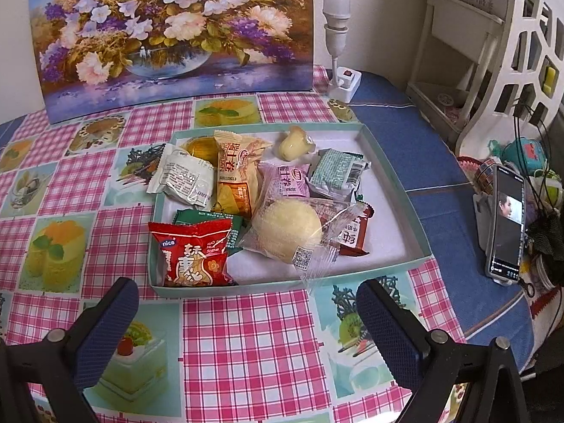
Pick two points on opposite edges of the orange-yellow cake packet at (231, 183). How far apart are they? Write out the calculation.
Actual size ~ 8.8 cm
Opposite edges: (224, 212), (243, 135)
Size in the image = sqrt((243 - 224)**2 + (212 - 135)**2) = 79 px
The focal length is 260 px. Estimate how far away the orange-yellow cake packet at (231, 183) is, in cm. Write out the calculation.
Distance = focal length * actual size / size in the image = 260 * 8.8 / 79 = 29.0 cm
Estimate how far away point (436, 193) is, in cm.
31.9
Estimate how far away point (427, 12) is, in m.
0.390
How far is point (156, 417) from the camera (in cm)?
16.4
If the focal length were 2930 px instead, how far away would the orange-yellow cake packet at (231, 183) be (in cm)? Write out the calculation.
Distance = focal length * actual size / size in the image = 2930 * 8.8 / 79 = 326.4 cm
